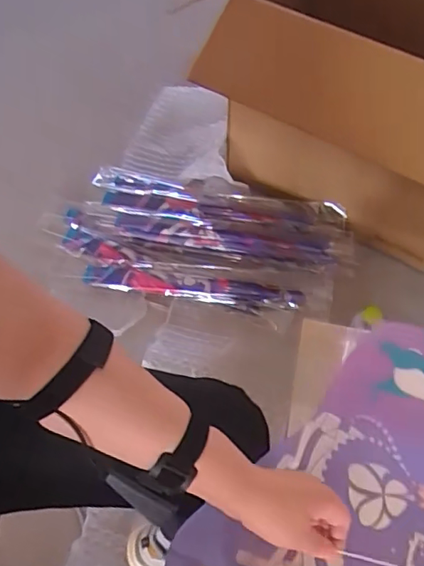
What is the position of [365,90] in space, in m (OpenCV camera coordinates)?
(0.300, -0.376, 1.015)

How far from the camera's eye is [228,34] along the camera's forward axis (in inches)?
42.93

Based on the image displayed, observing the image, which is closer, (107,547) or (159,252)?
(107,547)

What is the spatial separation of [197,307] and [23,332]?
81.6 cm

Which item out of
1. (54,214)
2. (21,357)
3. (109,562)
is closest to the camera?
(21,357)

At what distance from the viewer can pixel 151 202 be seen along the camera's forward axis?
4.281 feet

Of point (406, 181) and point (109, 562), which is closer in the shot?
point (109, 562)

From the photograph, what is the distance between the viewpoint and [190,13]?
1092 millimetres

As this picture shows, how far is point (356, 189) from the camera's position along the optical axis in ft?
3.738

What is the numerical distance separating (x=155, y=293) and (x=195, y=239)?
16.2cm

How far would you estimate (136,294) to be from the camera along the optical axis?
3.967ft

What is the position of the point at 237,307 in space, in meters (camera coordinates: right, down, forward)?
(0.059, 0.055, 1.197)

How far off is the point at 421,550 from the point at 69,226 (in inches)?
40.07

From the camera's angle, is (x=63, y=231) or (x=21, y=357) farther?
(x=63, y=231)

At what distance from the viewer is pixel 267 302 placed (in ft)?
3.931

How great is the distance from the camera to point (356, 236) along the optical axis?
1.277 m

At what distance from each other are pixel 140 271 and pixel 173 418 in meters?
0.797

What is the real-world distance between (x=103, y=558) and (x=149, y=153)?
96.0cm

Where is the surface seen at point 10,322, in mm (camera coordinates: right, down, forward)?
(-143, 28, 385)

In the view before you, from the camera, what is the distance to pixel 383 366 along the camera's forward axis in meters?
0.647

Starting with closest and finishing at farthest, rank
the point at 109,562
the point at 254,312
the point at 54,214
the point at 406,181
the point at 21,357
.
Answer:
the point at 21,357, the point at 109,562, the point at 406,181, the point at 254,312, the point at 54,214

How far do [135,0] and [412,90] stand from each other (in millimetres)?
635

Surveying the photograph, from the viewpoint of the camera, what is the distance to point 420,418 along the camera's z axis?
0.612 m
